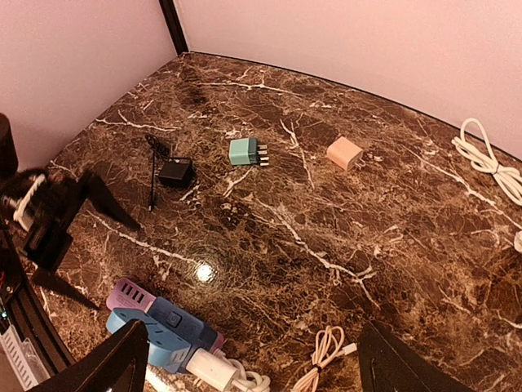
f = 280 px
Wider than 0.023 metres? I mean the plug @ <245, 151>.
yes
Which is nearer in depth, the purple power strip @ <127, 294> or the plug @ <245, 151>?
the purple power strip
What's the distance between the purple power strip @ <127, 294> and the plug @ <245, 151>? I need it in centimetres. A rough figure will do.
approx. 28 centimetres
